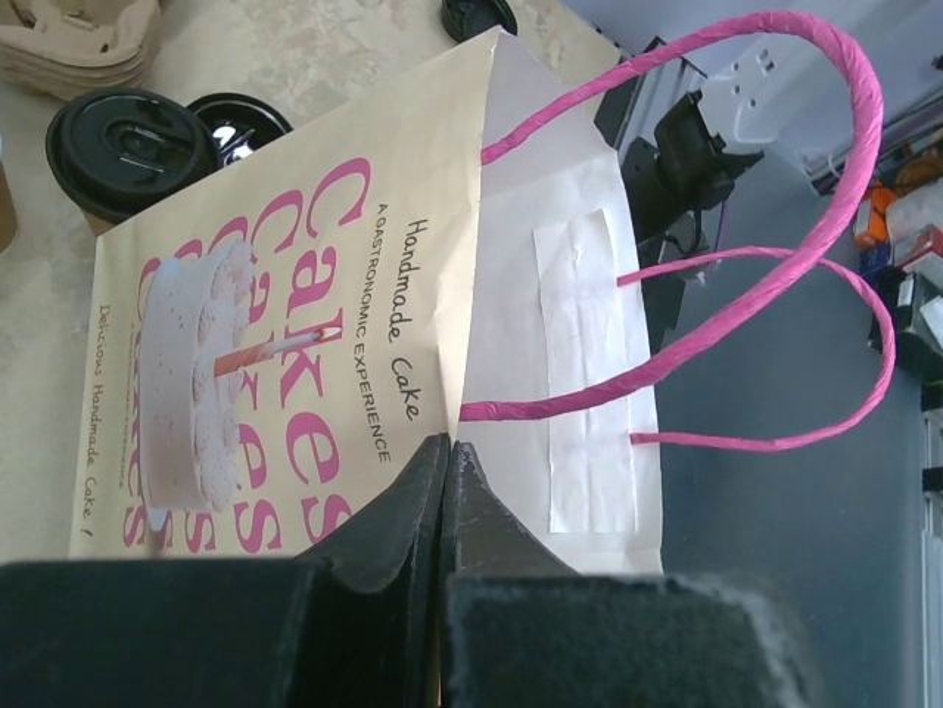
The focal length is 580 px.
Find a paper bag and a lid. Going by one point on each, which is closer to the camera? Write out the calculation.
Paper bag: at (280, 347), depth ≈ 18.2 cm
Lid: at (125, 148), depth ≈ 32.1 cm
Comparison: 18.2 < 32.1
Closer to the camera: paper bag
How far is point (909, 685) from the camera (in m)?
0.568
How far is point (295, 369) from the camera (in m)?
0.175
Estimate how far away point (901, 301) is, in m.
0.709
